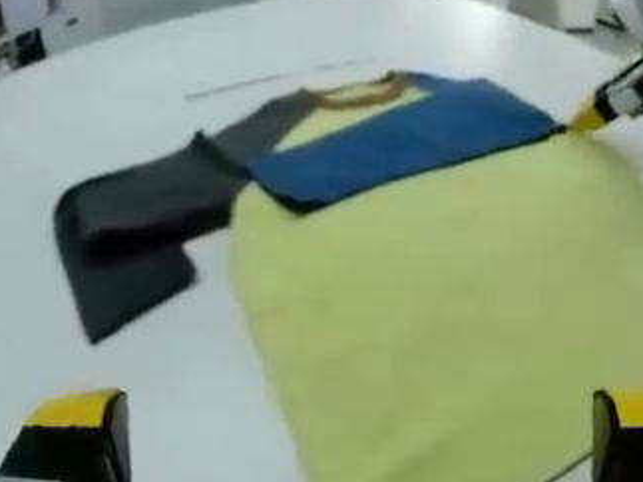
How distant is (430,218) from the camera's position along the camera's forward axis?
0.305m

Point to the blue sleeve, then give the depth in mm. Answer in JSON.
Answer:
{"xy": [399, 138], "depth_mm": 377}

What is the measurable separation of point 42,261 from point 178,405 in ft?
0.679

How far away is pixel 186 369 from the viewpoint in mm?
231

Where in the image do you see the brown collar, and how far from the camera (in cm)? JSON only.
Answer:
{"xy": [369, 92], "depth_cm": 45.4}

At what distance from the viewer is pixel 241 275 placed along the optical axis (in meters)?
0.282

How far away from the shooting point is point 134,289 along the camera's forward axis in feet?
0.914

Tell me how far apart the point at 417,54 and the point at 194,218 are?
0.423m

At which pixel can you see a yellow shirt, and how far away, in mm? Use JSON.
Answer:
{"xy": [482, 317], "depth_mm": 232}

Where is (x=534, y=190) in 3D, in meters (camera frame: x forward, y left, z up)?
(0.323, -0.179, 0.042)

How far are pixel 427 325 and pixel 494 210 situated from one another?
12.7 cm

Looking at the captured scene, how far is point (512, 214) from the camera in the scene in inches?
11.87

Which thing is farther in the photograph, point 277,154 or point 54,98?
point 54,98

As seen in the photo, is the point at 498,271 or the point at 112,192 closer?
the point at 498,271

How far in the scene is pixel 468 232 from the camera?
0.954 ft

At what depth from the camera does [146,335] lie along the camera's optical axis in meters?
0.251

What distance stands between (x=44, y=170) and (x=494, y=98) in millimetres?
528

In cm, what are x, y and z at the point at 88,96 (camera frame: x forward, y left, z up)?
(57.1, 37.5, 22.1)

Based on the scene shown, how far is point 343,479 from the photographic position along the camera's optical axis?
0.566 feet

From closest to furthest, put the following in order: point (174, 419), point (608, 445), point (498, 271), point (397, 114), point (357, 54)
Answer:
1. point (608, 445)
2. point (174, 419)
3. point (498, 271)
4. point (397, 114)
5. point (357, 54)
